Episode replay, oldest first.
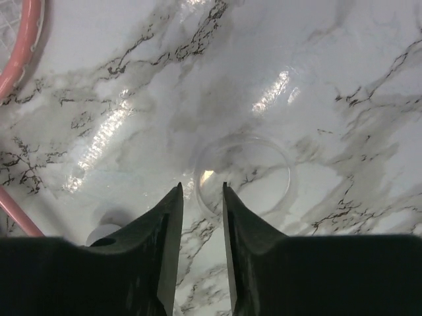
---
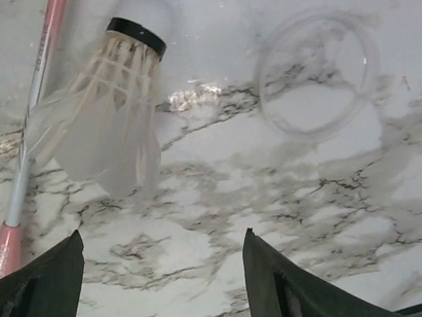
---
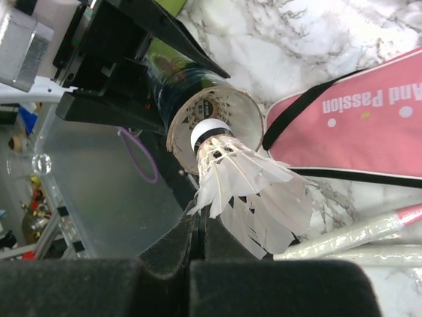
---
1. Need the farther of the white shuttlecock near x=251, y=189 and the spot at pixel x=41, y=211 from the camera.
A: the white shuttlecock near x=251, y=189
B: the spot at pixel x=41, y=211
B
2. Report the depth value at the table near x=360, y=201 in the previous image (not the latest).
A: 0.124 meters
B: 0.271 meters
B
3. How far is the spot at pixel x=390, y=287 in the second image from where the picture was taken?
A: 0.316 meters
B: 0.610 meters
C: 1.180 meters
A
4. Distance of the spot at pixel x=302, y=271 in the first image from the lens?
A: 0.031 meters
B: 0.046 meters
A
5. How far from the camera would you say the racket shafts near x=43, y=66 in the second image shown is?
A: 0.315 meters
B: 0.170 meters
B
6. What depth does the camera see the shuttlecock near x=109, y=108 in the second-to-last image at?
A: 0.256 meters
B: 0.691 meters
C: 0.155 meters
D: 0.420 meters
C
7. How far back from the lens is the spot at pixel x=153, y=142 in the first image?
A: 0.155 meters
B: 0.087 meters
A
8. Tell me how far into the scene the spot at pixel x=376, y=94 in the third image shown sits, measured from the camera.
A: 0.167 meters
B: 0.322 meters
B
